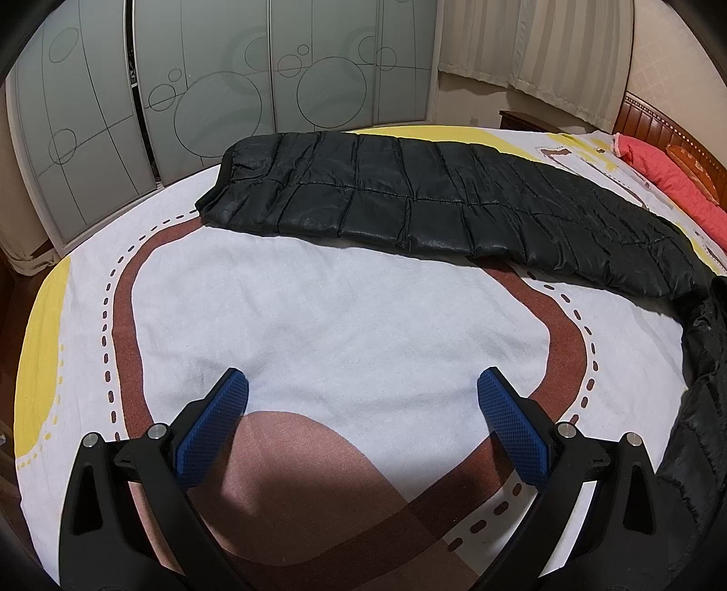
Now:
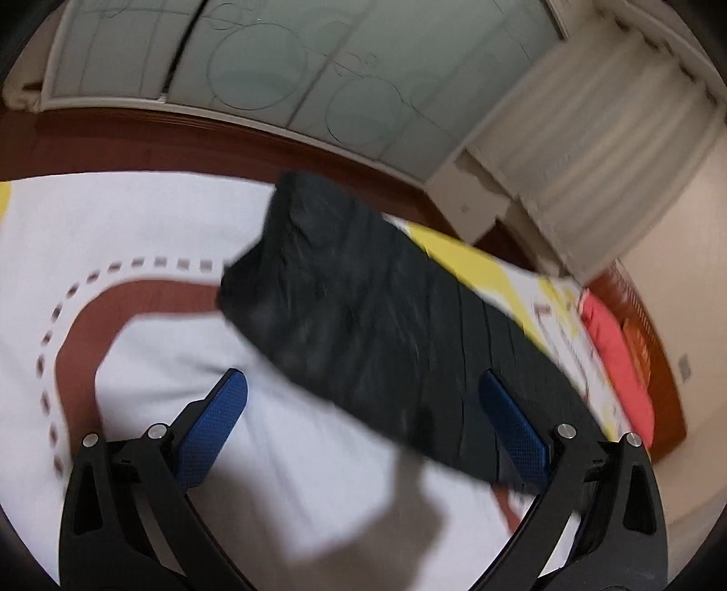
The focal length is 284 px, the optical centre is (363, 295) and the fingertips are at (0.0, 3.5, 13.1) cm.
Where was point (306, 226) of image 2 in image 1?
[245, 162]
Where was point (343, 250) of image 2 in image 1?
[278, 160]
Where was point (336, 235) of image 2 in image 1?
[268, 156]
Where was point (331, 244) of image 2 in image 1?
[263, 162]
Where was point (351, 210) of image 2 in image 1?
[279, 140]
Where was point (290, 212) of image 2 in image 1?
[233, 161]
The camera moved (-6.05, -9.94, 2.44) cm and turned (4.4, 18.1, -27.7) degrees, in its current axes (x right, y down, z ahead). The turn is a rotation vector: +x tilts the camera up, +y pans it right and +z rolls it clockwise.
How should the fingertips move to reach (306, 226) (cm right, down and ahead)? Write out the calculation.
Same point in image 1: (245, 162)
Lens distortion: too large to triangulate
Depth by eye ≈ 14.3 cm
Right of the camera ≈ -3.0 cm
Down from the camera ≈ -3.6 cm
From the fingertips = (right, down, depth) − fingertips = (-3.0, -3.6, 14.3) − (0.0, 3.5, 13.1) = (-3.0, -7.1, 1.2) cm
Between the fingers? no
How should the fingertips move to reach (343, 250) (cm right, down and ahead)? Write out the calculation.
Same point in image 1: (278, 160)
Lens distortion: too large to triangulate
Depth by eye ≈ 15.1 cm
Right of the camera = (x − centre x) × depth / focal length = (343 − 363) × 15.1 / 284 = -1.1 cm
Down from the camera = (y − centre y) × depth / focal length = (250 − 295) × 15.1 / 284 = -2.4 cm
From the fingertips = (right, down, depth) − fingertips = (-1.1, -2.4, 15.1) − (0.0, 3.5, 13.1) = (-1.1, -5.9, 2.0) cm
Between the fingers? no
